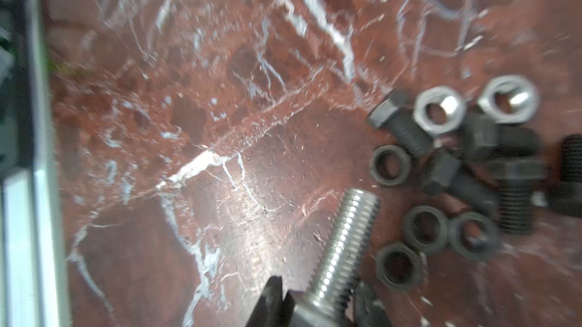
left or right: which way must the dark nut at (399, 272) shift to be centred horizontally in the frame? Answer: left
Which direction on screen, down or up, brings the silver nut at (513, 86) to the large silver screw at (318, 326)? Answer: down
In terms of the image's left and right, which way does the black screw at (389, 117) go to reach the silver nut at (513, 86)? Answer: right
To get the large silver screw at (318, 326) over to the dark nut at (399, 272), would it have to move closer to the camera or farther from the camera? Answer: farther
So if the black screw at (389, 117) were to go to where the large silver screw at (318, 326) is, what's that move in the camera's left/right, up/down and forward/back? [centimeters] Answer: left by 3.7, then down by 5.8, then back by 6.3
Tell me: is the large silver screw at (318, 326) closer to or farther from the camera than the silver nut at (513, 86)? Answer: closer
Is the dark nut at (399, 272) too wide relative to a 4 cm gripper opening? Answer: no
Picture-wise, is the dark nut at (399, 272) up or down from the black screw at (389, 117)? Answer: down
